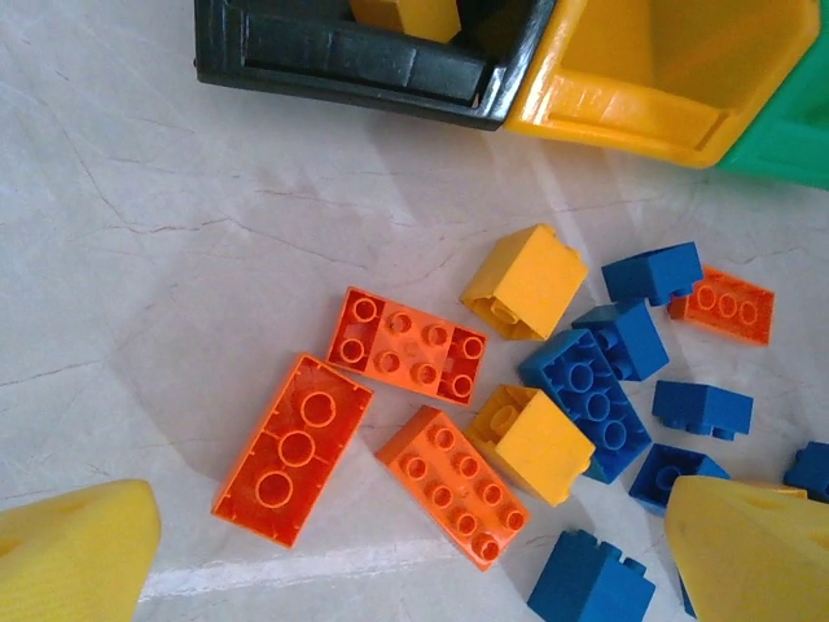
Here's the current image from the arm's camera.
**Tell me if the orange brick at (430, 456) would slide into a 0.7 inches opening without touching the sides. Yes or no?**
no

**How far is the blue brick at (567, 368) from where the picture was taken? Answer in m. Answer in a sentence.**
The range from the camera to the blue brick at (567, 368) is 0.225 metres.

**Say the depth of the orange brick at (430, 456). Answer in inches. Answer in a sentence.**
The orange brick at (430, 456) lies at roughly 8.0 inches from the camera.

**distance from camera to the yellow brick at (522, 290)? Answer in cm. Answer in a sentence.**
Along the camera's viewing axis, the yellow brick at (522, 290) is 20.9 centimetres out.

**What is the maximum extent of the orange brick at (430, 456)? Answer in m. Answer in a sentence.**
The physical length of the orange brick at (430, 456) comes to roughly 0.065 metres.

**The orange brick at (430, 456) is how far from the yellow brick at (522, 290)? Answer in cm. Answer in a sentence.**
From the yellow brick at (522, 290) to the orange brick at (430, 456) it is 7.7 centimetres.

